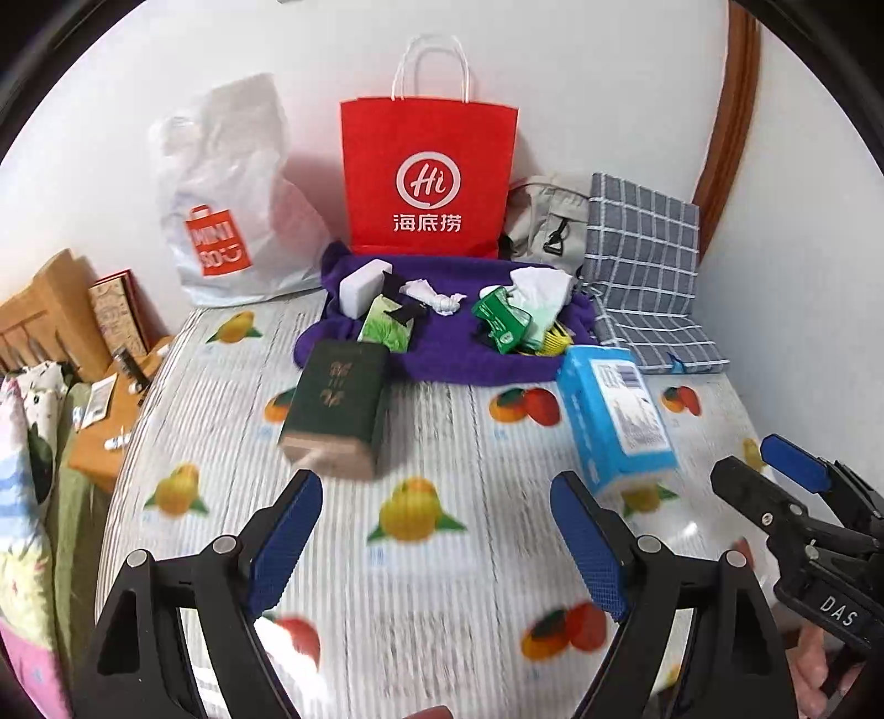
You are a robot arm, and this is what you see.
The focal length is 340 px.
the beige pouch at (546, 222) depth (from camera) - 47 cm
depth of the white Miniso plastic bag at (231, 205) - 30 cm
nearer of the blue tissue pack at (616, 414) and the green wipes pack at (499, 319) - the blue tissue pack
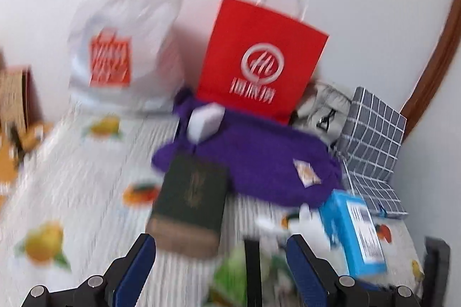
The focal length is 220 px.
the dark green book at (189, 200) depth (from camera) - 24 cm
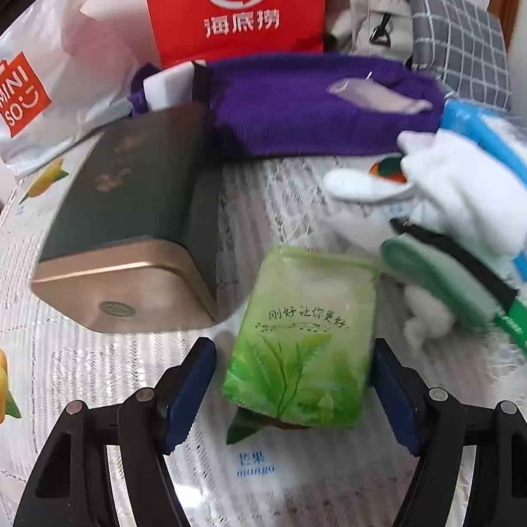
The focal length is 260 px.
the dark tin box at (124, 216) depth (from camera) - 8 cm
